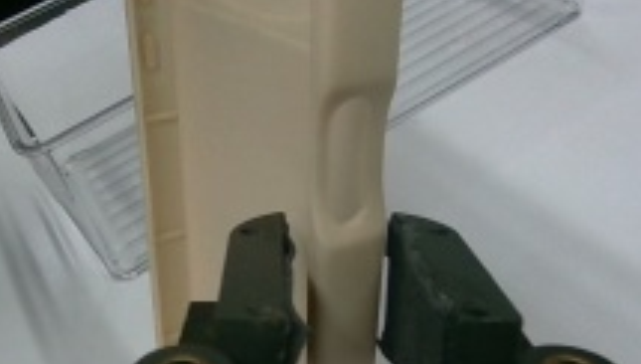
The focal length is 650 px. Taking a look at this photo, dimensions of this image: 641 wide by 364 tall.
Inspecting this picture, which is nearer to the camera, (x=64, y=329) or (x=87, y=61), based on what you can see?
(x=64, y=329)

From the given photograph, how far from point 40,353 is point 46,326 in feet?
0.04

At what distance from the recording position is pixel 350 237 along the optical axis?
0.09 m

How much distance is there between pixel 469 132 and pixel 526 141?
0.90 inches

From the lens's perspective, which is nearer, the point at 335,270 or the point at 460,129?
the point at 335,270

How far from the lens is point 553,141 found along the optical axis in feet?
0.86

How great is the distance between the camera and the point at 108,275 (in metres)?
0.26

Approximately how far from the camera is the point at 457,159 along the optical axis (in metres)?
0.27

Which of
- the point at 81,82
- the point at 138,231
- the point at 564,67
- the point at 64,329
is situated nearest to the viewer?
the point at 64,329

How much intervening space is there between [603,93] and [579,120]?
0.02 m

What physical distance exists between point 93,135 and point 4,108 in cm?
4.1

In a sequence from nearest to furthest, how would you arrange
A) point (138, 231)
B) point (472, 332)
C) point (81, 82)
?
point (472, 332) → point (138, 231) → point (81, 82)

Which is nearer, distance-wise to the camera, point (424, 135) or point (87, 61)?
point (424, 135)

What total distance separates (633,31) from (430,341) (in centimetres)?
27.5

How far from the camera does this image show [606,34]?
1.002 ft

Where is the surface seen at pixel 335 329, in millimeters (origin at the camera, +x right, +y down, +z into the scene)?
(2, 22, 94)

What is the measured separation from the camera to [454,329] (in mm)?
71

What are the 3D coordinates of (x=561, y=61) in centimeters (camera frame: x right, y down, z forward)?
(10.6, -5.3, 29.8)

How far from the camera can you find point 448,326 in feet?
0.23

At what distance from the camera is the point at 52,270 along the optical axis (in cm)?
26.4

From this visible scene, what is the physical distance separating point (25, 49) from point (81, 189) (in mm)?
66

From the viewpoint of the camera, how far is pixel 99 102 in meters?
0.34

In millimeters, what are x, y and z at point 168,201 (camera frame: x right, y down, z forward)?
(-38, 5, 161)
